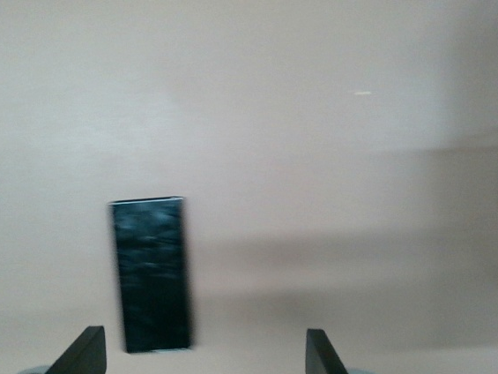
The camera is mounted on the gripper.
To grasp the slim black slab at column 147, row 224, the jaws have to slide left.
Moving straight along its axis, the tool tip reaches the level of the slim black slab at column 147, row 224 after 19 centimetres.
